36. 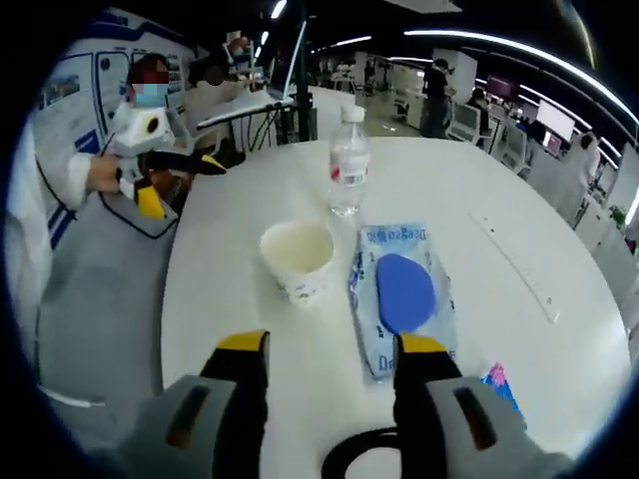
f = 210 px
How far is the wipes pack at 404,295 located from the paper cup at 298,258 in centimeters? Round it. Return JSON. {"estimate_cm": 13}
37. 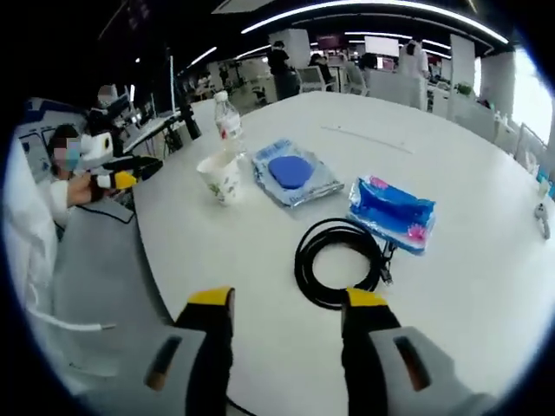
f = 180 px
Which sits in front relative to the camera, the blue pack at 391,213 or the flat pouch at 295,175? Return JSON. {"estimate": "blue pack"}
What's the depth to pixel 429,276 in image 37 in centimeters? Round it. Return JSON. {"estimate_cm": 17}
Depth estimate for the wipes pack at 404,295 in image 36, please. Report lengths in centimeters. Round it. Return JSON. {"estimate_cm": 23}
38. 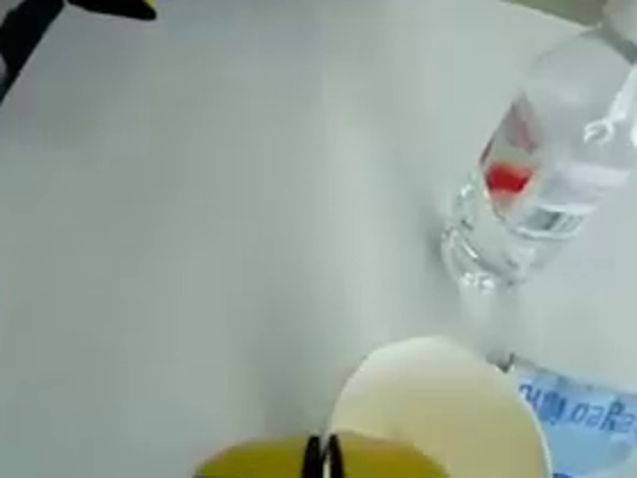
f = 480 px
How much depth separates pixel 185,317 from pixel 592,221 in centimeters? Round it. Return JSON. {"estimate_cm": 8}
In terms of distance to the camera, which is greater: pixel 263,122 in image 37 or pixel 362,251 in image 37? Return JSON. {"estimate": "pixel 263,122 in image 37"}
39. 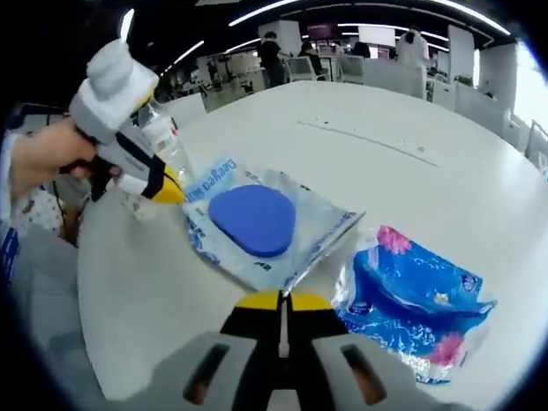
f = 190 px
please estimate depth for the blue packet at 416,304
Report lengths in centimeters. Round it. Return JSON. {"estimate_cm": 8}
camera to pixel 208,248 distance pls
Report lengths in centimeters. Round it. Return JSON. {"estimate_cm": 17}
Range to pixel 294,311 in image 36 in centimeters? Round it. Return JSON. {"estimate_cm": 23}
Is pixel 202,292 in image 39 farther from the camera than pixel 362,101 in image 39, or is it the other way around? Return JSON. {"estimate": "pixel 362,101 in image 39"}
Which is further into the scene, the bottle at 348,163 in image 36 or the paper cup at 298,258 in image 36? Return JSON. {"estimate": "bottle"}
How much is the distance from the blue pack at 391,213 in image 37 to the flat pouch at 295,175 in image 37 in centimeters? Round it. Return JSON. {"estimate_cm": 18}
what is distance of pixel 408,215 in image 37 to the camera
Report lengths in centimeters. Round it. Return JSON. {"estimate_cm": 22}
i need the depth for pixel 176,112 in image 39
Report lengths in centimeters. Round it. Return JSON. {"estimate_cm": 156}
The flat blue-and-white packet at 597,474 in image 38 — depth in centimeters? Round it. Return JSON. {"estimate_cm": 19}
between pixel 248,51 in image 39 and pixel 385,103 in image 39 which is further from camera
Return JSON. {"estimate": "pixel 248,51 in image 39"}
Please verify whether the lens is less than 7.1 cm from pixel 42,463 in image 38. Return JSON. {"estimate": false}
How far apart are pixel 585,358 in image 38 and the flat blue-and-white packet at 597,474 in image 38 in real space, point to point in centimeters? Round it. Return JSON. {"estimate_cm": 7}
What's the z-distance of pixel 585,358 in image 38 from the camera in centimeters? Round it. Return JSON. {"estimate_cm": 24}
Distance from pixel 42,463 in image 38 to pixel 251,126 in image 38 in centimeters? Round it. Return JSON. {"estimate_cm": 22}
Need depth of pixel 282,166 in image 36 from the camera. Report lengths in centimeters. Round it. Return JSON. {"estimate_cm": 48}
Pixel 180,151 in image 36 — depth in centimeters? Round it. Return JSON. {"estimate_cm": 25}
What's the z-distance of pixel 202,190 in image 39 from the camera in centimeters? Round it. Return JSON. {"estimate_cm": 24}
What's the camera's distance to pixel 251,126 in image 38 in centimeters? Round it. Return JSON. {"estimate_cm": 29}
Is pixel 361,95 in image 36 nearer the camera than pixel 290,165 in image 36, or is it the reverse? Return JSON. {"estimate": "pixel 290,165 in image 36"}
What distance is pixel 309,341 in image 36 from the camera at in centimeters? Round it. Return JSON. {"estimate_cm": 21}
